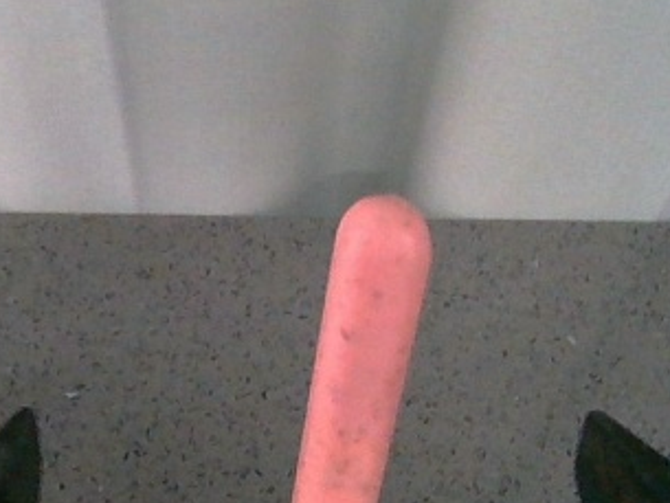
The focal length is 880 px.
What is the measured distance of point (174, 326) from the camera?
1.041 feet

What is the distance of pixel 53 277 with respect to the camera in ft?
1.07

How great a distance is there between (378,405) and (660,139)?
303mm

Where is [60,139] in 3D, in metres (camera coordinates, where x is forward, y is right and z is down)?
(0.320, -0.104, -0.042)

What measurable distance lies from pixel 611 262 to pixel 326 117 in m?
0.13

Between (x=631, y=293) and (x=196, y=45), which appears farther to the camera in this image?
(x=631, y=293)

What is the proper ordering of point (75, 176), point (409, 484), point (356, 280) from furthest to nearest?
point (75, 176)
point (409, 484)
point (356, 280)

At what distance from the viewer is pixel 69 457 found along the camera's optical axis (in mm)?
277

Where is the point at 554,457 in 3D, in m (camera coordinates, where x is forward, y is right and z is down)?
(0.303, 0.072, 0.069)

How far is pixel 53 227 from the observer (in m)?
0.34

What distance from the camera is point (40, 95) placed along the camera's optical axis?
0.991 ft

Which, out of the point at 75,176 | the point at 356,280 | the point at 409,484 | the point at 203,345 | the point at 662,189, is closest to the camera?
the point at 356,280

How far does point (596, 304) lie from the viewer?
35.0cm

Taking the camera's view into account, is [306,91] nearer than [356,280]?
No

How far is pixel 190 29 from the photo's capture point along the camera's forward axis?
0.29 metres

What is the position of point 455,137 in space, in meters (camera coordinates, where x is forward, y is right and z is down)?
(0.345, 0.046, -0.044)

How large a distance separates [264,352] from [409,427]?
0.06m

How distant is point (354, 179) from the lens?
1.273 feet

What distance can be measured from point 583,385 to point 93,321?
6.98 inches

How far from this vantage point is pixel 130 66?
0.954 feet

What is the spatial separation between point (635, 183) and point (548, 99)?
6.3cm

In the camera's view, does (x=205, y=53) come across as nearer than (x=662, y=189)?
Yes

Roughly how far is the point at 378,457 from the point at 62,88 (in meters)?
0.26
